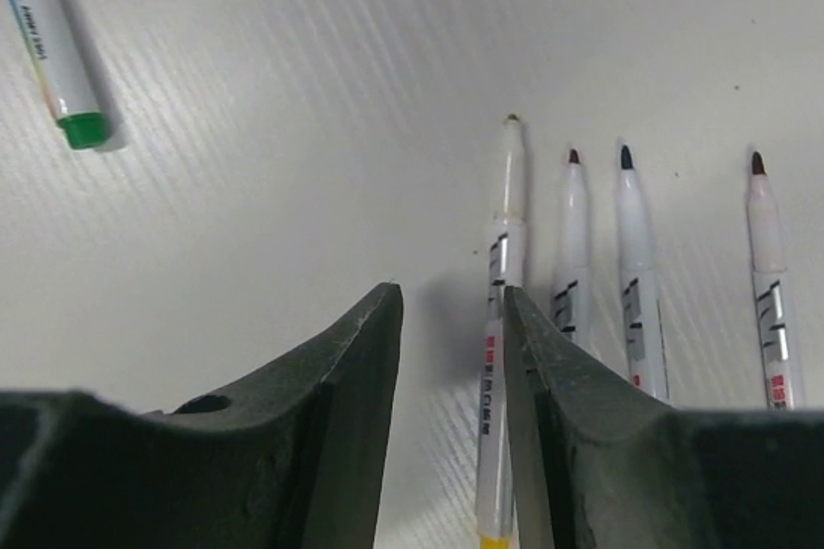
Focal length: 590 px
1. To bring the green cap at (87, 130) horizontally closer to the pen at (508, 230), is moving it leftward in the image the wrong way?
yes
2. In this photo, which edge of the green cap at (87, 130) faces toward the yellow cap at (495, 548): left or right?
right
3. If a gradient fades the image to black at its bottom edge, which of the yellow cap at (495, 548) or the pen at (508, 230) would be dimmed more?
the yellow cap
